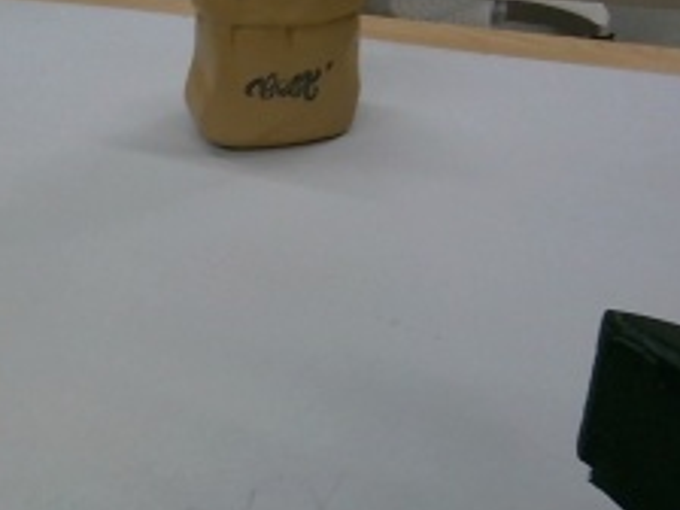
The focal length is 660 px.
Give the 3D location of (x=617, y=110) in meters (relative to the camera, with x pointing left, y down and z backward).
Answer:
(-0.131, -0.069, -0.352)

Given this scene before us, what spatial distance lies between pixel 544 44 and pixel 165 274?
0.325 meters

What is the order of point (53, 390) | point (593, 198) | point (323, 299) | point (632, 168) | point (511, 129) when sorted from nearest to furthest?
point (53, 390) → point (323, 299) → point (593, 198) → point (632, 168) → point (511, 129)

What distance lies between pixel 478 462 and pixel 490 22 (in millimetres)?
1823

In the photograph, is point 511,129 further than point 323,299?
Yes

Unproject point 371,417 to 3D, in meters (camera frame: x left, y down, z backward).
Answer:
(-0.009, 0.047, -0.195)

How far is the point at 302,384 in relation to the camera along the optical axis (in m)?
0.203

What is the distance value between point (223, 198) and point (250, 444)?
127 mm

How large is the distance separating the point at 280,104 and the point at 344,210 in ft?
0.196

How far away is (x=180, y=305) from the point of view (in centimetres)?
22.7

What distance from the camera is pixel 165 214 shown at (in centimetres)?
27.1

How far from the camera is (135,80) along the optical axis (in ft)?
1.228

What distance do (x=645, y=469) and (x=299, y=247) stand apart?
0.178 meters

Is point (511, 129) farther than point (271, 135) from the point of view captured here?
Yes

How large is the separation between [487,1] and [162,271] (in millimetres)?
1882

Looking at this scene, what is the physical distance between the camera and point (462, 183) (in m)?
0.296

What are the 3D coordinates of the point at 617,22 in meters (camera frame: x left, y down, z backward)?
(-0.712, -0.607, -1.927)

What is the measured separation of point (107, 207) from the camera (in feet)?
0.892

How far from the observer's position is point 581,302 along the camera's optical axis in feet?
0.788

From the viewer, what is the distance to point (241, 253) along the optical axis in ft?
0.828

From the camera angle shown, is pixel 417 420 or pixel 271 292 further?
pixel 271 292

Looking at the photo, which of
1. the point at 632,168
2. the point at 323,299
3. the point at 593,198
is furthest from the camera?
the point at 632,168

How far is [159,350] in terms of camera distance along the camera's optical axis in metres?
0.210
